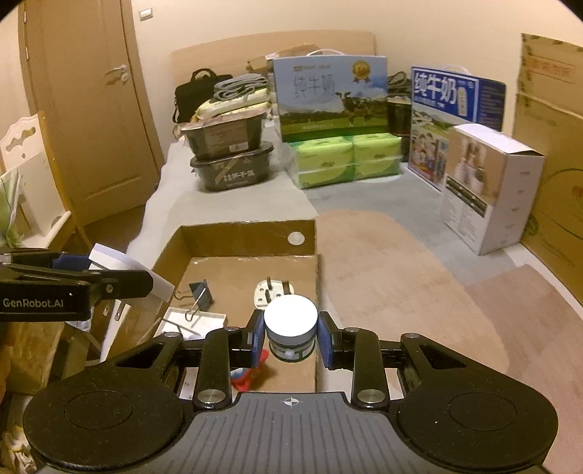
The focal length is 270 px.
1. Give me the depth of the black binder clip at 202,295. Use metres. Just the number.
0.335
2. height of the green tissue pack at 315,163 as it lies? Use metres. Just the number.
0.094
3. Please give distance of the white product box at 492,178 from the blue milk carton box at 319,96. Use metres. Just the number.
0.402
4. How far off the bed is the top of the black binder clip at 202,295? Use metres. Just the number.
0.045
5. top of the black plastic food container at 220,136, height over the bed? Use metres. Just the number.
0.168
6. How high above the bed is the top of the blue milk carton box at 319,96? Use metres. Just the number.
0.282
